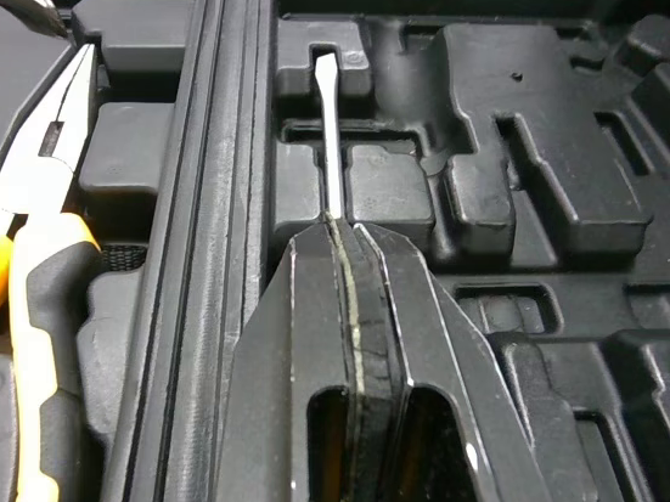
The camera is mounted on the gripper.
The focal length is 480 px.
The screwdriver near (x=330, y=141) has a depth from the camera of 12.5 cm.
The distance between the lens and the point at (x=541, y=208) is 12.5 cm.
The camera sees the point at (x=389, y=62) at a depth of 16.6 cm.
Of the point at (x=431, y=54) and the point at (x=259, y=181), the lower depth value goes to the point at (x=259, y=181).
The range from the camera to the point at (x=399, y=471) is 6.1 cm.
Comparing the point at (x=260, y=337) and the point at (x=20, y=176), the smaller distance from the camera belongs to the point at (x=260, y=337).
